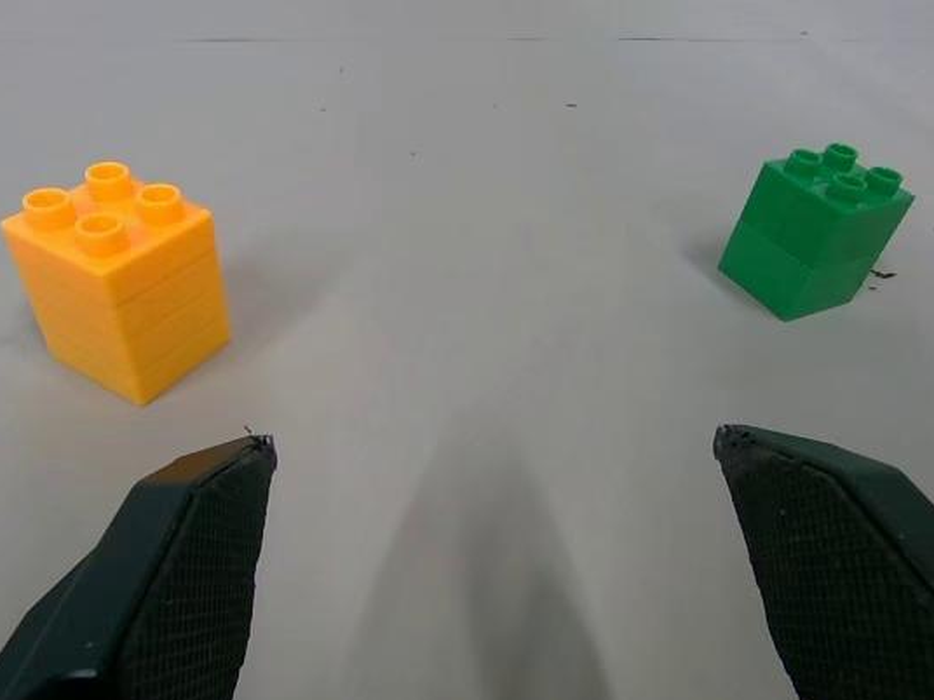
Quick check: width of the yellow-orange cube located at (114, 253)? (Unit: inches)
1.8 inches.

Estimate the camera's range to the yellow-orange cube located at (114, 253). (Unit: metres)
0.142 metres.

